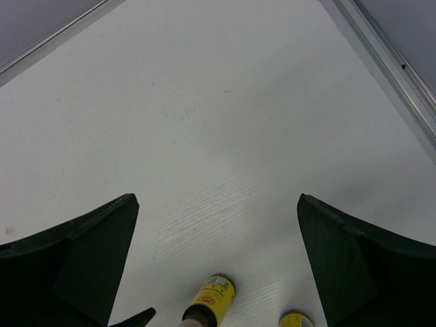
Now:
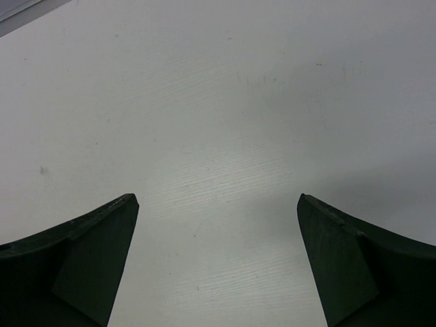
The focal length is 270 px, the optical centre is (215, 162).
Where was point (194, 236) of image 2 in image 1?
[153, 258]
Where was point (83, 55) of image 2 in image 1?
[32, 121]
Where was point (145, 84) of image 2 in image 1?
[89, 135]
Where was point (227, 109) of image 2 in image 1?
[161, 142]
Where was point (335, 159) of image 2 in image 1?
[254, 165]
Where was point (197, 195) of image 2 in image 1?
[150, 221]
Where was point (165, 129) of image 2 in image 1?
[112, 169]
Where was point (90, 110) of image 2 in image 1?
[45, 167]
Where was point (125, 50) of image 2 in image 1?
[68, 110]
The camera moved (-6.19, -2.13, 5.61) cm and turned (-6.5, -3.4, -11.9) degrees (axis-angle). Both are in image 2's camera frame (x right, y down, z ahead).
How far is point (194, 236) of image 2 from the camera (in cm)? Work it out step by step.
Same point in image 1: (153, 258)
Lens distortion: small
Without the rotation = (153, 258) rotated by (6.5, 3.4, 11.9) degrees = (157, 211)
Disparity in x = 157 - 194 = -37 px
Pixels from centre = 157 - 215 = -58 px
Depth = (focal length × move right - pixels from centre × move ahead) / disparity = (270 × (-6.19) - (-58) × 5.61) / (-37) = (-1671.3 - (-325.38)) / (-37) = -1345.92 / (-37) = 36.4 cm
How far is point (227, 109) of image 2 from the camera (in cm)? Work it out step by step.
Same point in image 1: (161, 142)
Lens distortion: small
Without the rotation = (161, 142) rotated by (6.5, 3.4, 11.9) degrees = (185, 102)
Disparity in x = 185 - 227 = -42 px
Pixels from centre = 185 - 215 = -30 px
Depth = (focal length × move right - pixels from centre × move ahead) / disparity = (270 × (-6.19) - (-30) × 5.61) / (-42) = (-1671.3 - (-168.3)) / (-42) = -1503 / (-42) = 35.8 cm
